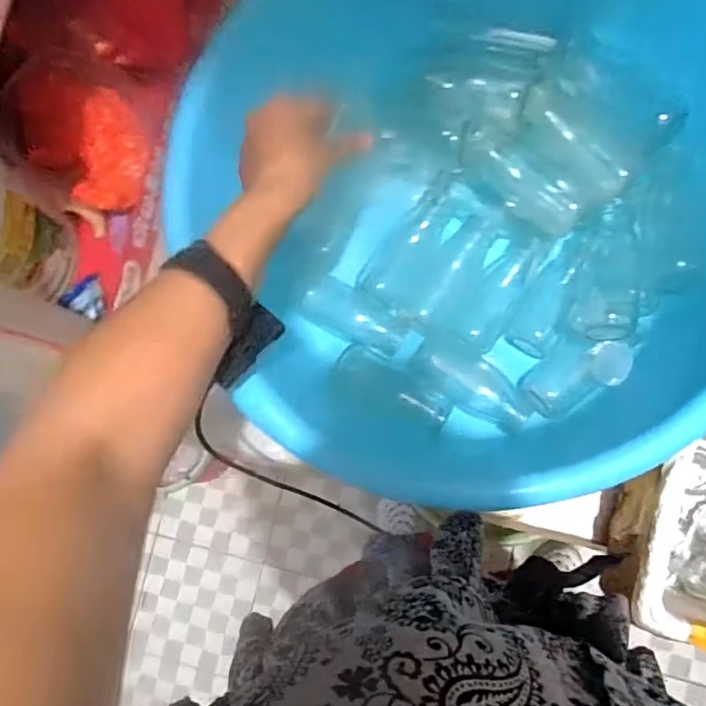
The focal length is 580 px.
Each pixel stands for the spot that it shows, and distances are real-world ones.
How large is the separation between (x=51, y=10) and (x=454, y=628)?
0.768m

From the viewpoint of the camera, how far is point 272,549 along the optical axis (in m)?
1.390

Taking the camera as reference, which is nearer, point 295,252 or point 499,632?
point 499,632

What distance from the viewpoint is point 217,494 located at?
1461mm

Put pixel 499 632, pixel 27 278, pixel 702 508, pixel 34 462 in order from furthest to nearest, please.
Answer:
1. pixel 27 278
2. pixel 702 508
3. pixel 34 462
4. pixel 499 632

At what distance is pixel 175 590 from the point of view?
4.811 ft

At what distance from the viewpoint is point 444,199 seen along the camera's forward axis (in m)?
0.719

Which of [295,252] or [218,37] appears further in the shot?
[295,252]

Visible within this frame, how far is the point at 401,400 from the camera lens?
2.252ft

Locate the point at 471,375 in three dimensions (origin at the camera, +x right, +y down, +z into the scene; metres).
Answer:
(0.138, 0.028, 0.674)

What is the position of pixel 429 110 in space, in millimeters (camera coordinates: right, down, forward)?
(92, -281, 727)

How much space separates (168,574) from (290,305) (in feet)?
3.464

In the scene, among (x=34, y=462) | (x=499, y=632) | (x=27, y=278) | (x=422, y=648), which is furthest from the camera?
(x=27, y=278)

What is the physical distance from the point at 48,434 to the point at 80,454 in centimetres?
1.9

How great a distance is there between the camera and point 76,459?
0.314 m

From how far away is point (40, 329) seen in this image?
2.145ft

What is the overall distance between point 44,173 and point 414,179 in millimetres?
450

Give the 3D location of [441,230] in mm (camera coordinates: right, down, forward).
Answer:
(107, -142, 716)

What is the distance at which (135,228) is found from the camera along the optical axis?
0.769 meters

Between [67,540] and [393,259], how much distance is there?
50.7cm

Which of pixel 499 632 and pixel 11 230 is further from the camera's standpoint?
pixel 11 230

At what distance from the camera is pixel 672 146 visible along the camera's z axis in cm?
62.5

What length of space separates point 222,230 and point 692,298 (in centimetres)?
46.4
